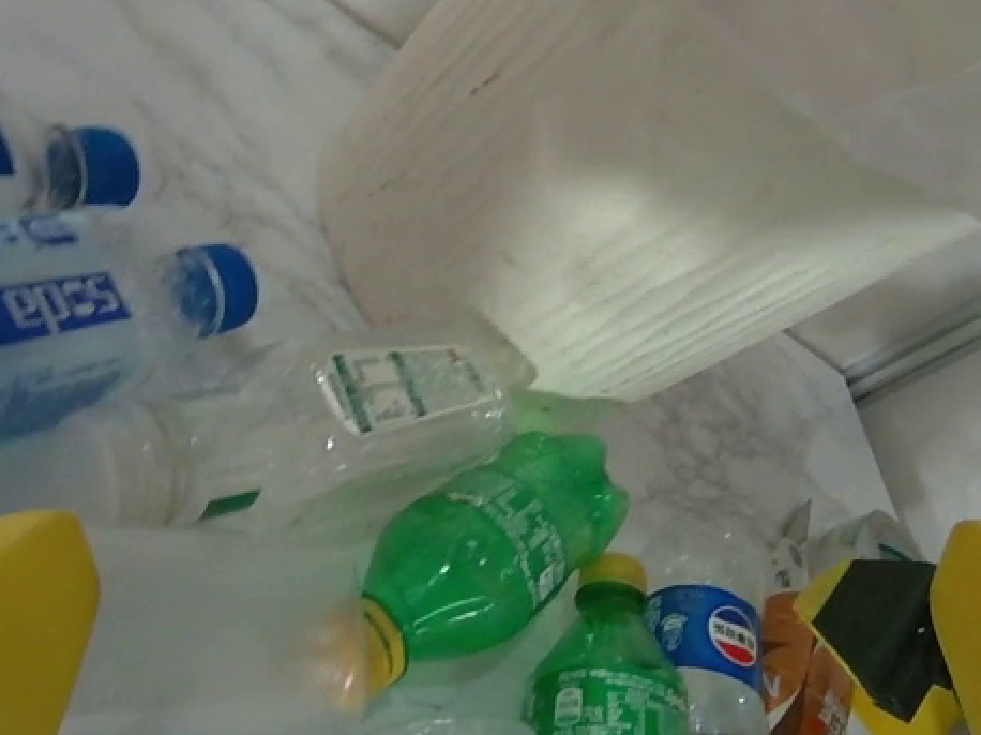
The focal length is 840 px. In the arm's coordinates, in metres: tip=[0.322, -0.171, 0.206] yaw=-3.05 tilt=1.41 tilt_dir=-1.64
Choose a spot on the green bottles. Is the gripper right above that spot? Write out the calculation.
Green bottles: pixel (487, 549)
Spot straight below the gripper: below the image
Gap right in the image: about 0.114 m
Gap up in the image: about 0.105 m
Image right, in the arm's axes = (cos(yaw), sin(yaw)) = (cos(-3.05), sin(-3.05)) = (-0.996, -0.091)
Image up, in the arm's axes = (-sin(yaw), cos(yaw)) = (0.091, -0.996)
Move = gap right * image right + gap up * image up = 0.114 * (-0.996, -0.091) + 0.105 * (0.091, -0.996) = (-0.104, -0.115) m
Goal = tip + move = (0.322, -0.171) + (-0.104, -0.115) = (0.218, -0.286) m
Length of the move = sqrt((-0.104)^2 + (-0.115)^2) = 0.155 m
Lined up (within 0.02 m)? 0.155 >= 0.02, so no
